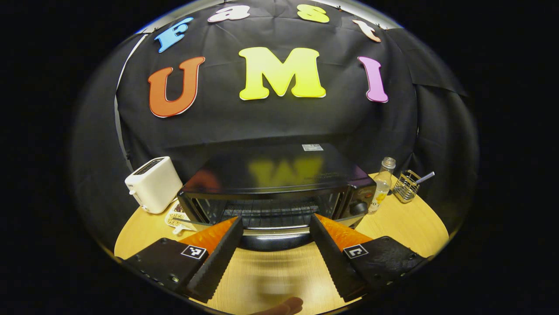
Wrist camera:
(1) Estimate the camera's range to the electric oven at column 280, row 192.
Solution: about 17.8 cm
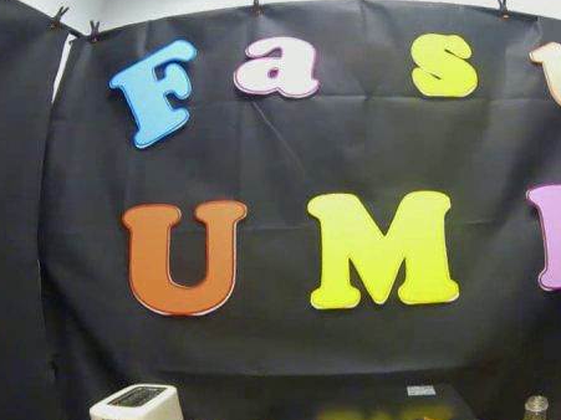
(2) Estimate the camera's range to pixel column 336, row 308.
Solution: about 85.1 cm
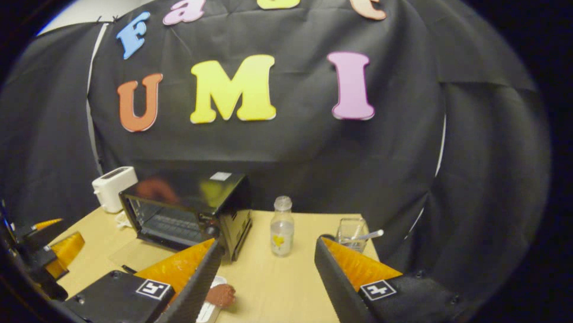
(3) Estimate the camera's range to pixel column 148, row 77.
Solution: about 61.1 cm
